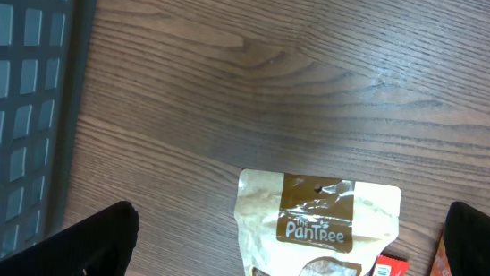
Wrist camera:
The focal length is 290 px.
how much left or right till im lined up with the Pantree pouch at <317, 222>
Just about 1.2in to the right.
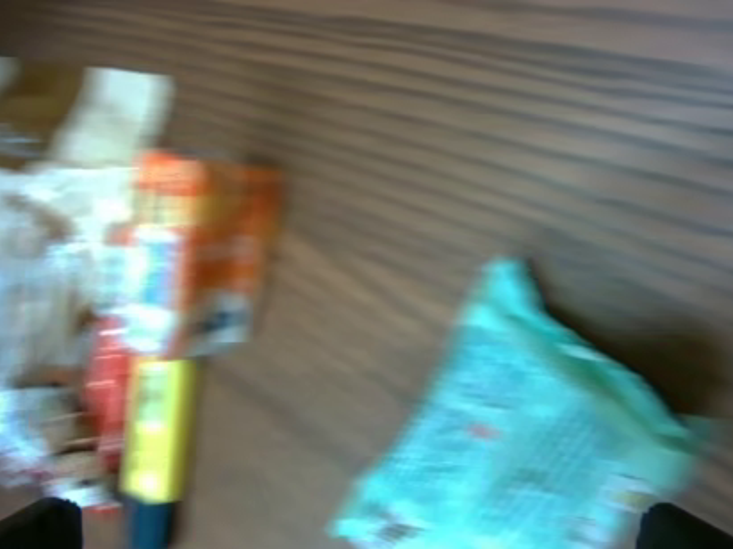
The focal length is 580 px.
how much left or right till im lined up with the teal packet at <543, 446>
Just about 2.1in to the right.
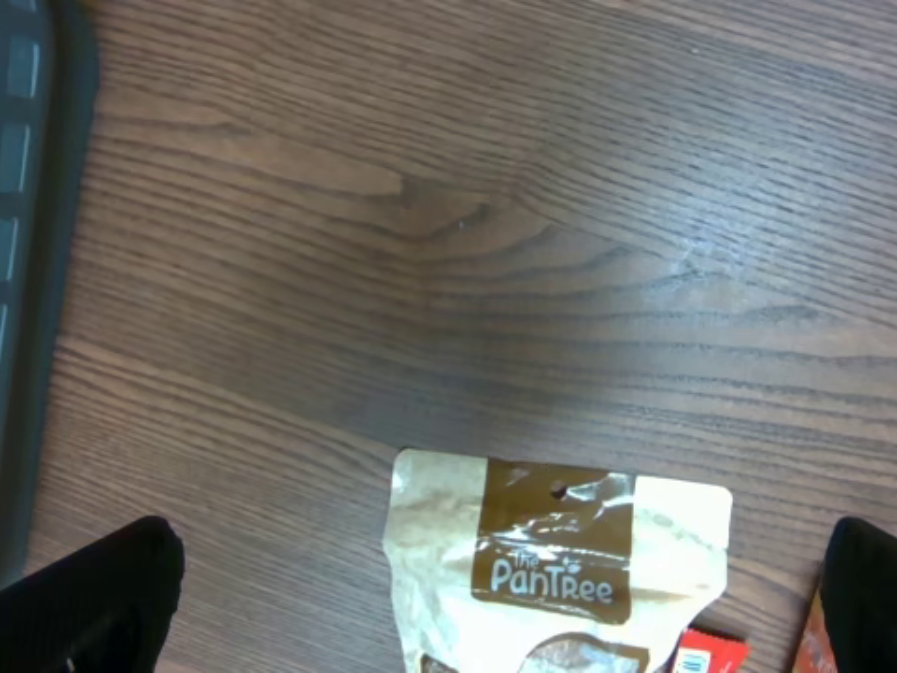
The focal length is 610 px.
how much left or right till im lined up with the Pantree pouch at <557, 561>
Just about 1.2in to the right.
